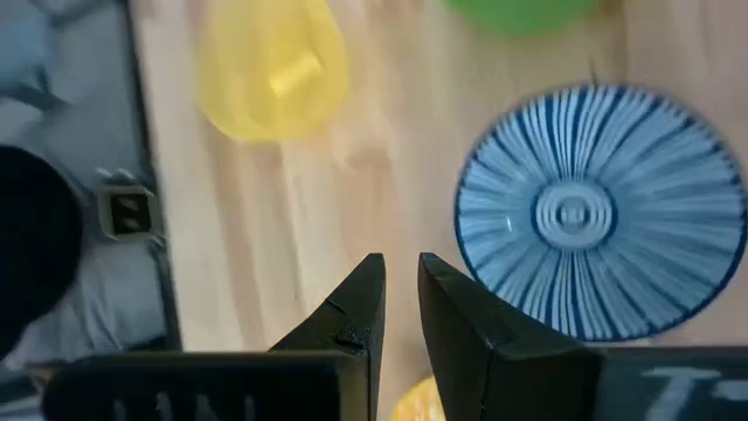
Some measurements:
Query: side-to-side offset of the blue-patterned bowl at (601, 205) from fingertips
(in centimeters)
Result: 11.8 centimeters to the right
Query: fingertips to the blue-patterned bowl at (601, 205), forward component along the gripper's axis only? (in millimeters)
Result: About 105 millimeters
